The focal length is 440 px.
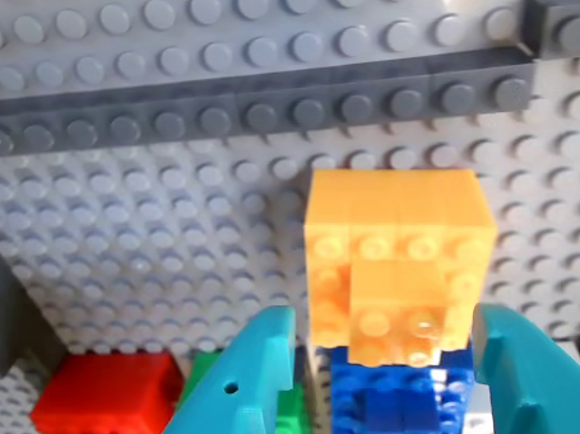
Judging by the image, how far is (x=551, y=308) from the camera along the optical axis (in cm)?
10.4

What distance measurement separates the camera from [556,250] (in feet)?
0.308

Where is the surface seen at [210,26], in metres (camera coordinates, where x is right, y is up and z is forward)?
(-0.013, 0.031, 0.072)

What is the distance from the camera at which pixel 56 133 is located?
0.252 feet

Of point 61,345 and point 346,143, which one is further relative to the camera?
point 61,345

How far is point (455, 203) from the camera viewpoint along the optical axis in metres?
0.074

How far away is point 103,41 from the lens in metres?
0.075

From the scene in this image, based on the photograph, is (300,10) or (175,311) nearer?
(300,10)

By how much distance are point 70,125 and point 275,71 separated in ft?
0.114

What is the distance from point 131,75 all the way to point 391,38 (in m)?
0.044

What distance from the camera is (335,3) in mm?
68

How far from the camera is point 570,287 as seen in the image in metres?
0.098

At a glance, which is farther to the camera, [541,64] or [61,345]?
[61,345]

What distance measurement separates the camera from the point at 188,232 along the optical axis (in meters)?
0.098

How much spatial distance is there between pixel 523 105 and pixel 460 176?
18 millimetres

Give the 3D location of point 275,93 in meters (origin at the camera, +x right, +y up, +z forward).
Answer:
(-0.002, 0.019, 0.069)

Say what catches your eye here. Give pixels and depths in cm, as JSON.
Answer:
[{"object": "blue brick", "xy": [394, 401], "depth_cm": 9.3}]

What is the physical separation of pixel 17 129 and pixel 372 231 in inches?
2.43
